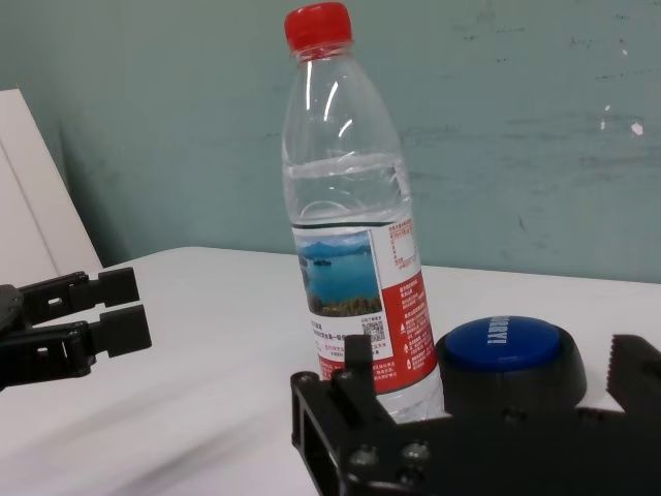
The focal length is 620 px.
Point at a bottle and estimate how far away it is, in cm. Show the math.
Position in the image: (347, 191)
Endpoints: (291, 224), (410, 205)
Apparent size = sqrt((410 - 291)^2 + (224 - 205)^2) = 121 px
Physical size: about 6.0 cm
Distance from the camera = focal length * physical size / apparent size = 620 * 6.0 / 121 = 30.7 cm
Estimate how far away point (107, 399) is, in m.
0.462
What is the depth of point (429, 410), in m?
0.324
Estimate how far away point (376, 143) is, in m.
0.300
